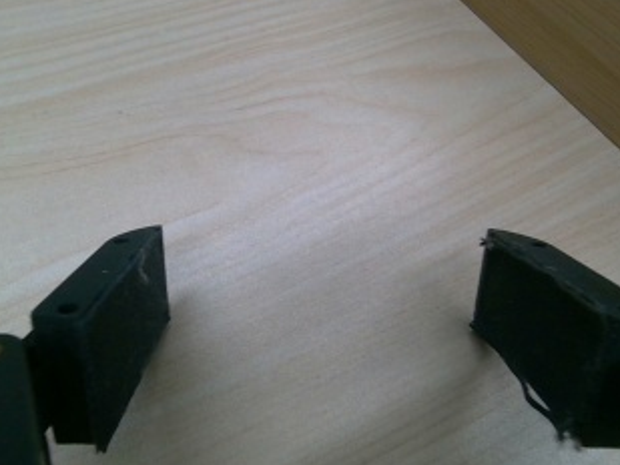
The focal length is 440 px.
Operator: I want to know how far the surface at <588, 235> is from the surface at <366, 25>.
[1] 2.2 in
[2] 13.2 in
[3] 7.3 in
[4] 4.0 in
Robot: 4
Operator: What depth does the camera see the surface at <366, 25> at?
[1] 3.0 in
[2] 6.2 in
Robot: 2
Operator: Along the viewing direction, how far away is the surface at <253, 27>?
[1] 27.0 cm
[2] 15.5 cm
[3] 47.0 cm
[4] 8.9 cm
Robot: 2
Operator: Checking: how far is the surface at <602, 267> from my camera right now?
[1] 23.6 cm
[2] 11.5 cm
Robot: 2
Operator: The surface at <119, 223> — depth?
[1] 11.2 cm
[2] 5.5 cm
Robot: 1
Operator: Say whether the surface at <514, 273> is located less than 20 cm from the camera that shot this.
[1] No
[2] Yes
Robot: 2
